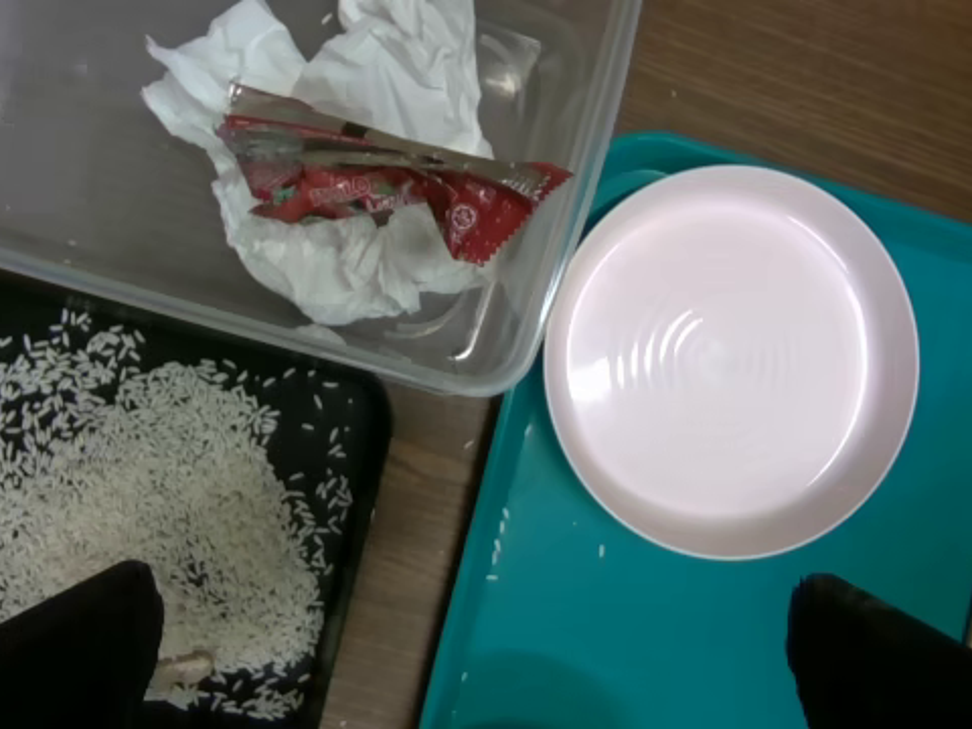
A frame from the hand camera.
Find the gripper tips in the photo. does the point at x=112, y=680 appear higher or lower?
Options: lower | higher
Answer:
lower
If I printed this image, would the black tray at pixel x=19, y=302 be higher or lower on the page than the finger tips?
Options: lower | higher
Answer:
higher
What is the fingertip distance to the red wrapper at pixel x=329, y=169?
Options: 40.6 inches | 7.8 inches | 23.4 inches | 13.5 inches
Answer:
7.8 inches
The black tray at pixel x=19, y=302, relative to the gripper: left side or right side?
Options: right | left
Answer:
left
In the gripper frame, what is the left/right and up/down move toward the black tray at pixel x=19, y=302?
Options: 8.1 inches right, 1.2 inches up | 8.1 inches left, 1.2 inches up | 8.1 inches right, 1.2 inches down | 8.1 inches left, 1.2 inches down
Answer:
8.1 inches left, 1.2 inches down
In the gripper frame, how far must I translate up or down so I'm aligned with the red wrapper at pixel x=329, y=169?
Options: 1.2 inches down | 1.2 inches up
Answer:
1.2 inches up
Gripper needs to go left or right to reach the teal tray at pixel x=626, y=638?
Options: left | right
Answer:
right
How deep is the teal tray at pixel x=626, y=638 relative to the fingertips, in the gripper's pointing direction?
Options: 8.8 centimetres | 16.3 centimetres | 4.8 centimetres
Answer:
16.3 centimetres
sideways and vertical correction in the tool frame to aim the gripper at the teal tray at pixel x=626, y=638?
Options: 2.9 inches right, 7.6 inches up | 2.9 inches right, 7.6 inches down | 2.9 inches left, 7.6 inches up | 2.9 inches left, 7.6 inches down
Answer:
2.9 inches right, 7.6 inches down
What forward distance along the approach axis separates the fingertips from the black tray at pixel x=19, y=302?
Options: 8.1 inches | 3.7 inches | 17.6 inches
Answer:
8.1 inches
